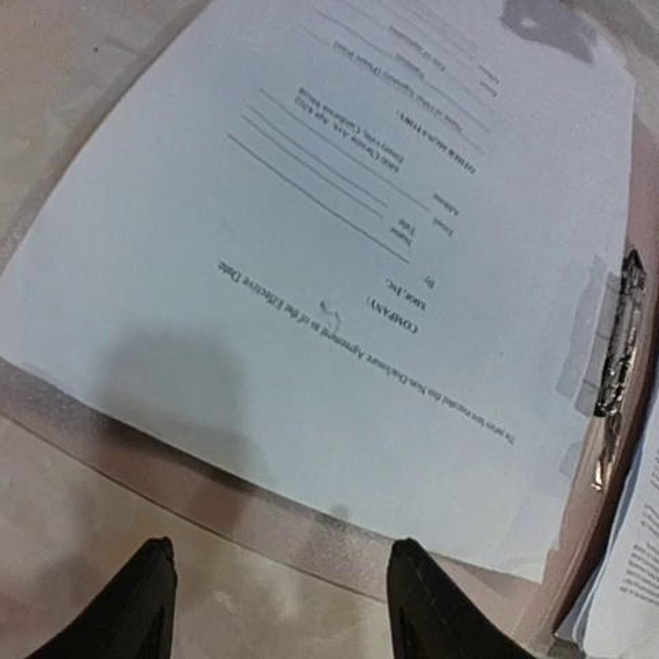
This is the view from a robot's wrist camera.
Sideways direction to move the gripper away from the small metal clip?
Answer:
left
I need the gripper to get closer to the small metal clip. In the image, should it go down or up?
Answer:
up
